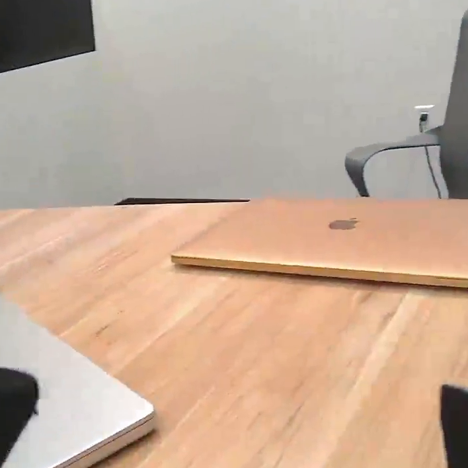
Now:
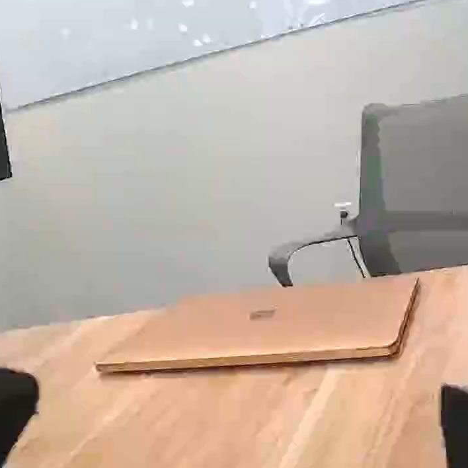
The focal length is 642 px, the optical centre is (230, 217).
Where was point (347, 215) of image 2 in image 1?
[427, 121]
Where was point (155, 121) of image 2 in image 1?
out of view
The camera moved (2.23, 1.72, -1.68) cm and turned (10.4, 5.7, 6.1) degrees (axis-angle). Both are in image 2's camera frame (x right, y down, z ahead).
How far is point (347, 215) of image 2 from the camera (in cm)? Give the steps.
In image 1: (427, 121)
Lens distortion: small
Corrected for the turn = (427, 121) rotated by (-10.4, -5.7, -6.1) degrees = (352, 223)
Shift in y = 223 - 215 = 8 px, too small to triangulate
Depth by eye ≈ 243.5 cm
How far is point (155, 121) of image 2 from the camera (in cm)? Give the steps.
In image 1: out of view, so can't triangulate
Depth by eye ≈ 264.6 cm
